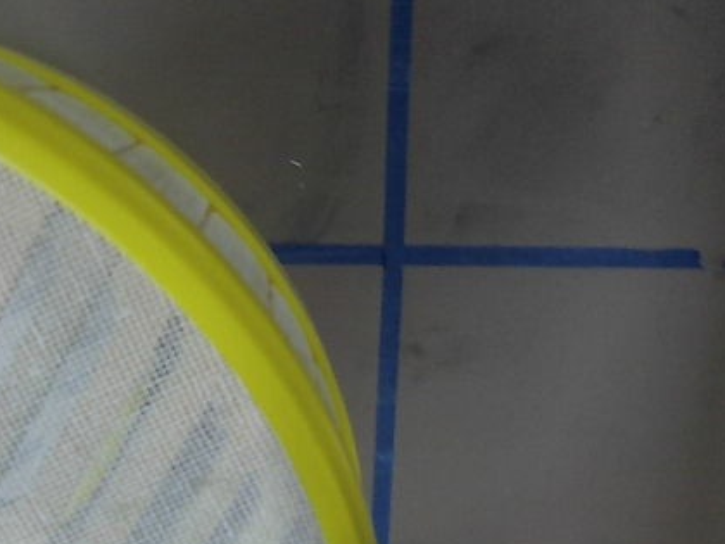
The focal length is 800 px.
**Question:** which is deeper the spot at (170, 527) or the spot at (304, 14)
**Answer:** The spot at (304, 14).

**Question:** which is deeper the spot at (447, 256) or the spot at (268, 304)
**Answer:** The spot at (447, 256).

**Question:** how far away is the spot at (468, 64) from the camera in this shot
**Answer:** 15 inches.

